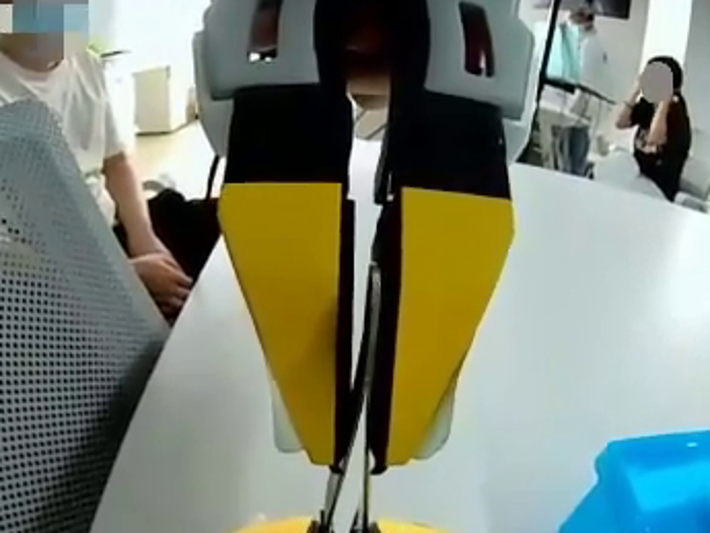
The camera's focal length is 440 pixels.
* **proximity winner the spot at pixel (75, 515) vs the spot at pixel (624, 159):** the spot at pixel (75, 515)
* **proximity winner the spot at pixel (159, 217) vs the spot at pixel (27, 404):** the spot at pixel (27, 404)
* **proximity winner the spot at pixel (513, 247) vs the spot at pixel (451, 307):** the spot at pixel (451, 307)
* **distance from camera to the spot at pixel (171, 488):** 14.8 cm
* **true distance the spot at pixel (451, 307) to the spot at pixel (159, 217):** 90.1 cm
